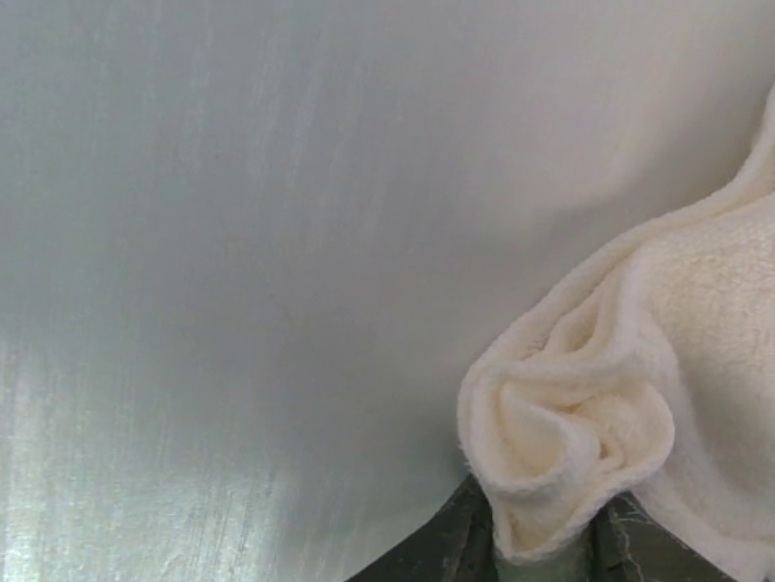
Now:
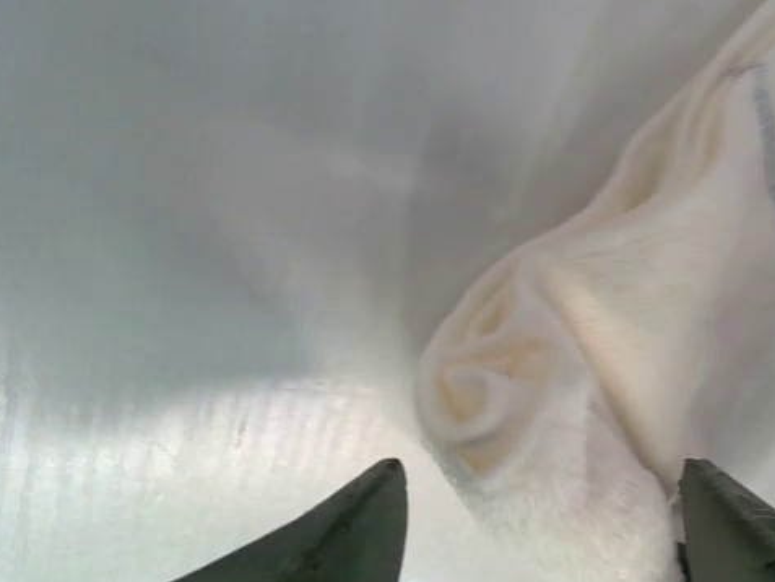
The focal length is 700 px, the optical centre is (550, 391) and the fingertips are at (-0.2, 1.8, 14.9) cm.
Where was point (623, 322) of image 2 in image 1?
[745, 339]
